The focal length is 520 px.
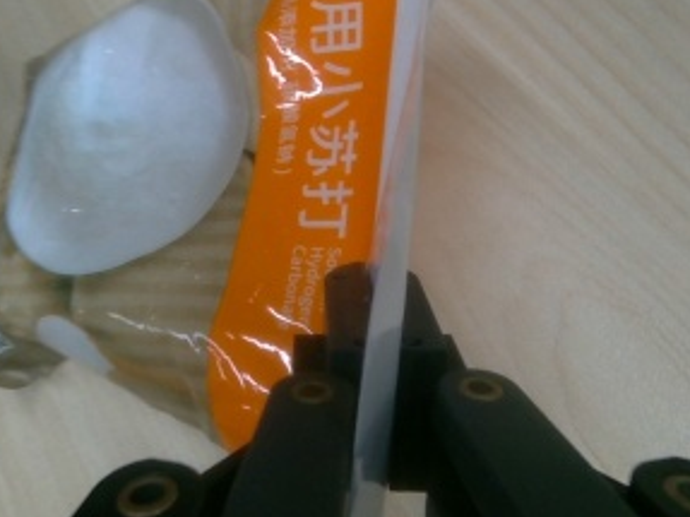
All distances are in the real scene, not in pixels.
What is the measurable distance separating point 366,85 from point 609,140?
84mm

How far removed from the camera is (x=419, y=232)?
0.16 metres

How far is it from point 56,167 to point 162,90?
0.128 ft

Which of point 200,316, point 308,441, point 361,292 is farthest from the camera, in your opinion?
point 200,316

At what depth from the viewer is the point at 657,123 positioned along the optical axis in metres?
0.15

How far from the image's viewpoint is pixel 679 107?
14.7 cm

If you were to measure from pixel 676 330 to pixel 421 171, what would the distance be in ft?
0.26

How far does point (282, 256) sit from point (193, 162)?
0.178ft

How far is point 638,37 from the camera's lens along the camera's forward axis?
15.3cm

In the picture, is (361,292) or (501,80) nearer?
(361,292)

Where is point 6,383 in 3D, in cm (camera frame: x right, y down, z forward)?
(-11.5, 4.2, 17.0)

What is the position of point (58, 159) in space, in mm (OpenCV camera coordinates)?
(-85, -29, 152)

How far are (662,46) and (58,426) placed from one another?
22.0 centimetres

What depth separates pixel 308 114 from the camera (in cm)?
10.9

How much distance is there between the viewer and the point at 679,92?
0.15 m

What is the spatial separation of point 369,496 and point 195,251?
0.270 feet

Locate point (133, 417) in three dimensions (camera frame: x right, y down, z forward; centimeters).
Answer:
(-6.9, 5.2, 16.5)

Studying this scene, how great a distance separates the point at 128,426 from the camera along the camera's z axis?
165mm

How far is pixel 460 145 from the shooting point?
0.16m

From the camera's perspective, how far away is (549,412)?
13.9 cm

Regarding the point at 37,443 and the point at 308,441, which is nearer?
the point at 308,441

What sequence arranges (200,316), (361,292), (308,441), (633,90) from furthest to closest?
(633,90) > (200,316) > (361,292) > (308,441)

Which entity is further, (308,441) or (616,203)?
(616,203)
